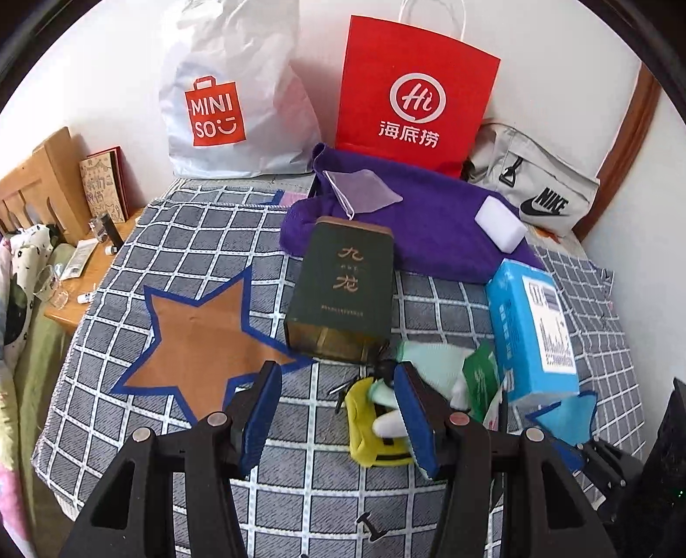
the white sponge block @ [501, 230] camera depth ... 347 mm
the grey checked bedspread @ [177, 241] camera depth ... 295 mm
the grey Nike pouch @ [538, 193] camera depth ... 391 mm
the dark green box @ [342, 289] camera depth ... 206 mm
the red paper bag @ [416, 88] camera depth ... 311 mm
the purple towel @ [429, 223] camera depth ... 368 mm
